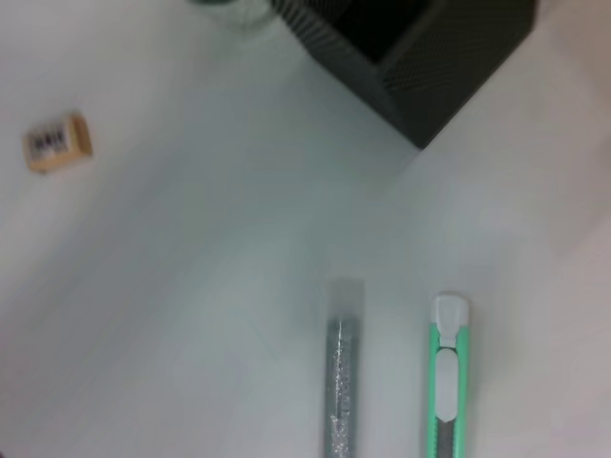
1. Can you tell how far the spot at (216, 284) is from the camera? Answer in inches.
10.9 inches
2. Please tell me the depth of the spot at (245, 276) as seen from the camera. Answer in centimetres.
27.3 centimetres
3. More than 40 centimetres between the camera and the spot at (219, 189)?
no
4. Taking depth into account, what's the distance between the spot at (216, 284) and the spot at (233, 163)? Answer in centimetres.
5.9 centimetres
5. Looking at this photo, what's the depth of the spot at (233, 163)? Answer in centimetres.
28.1 centimetres
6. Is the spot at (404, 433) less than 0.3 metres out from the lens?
yes
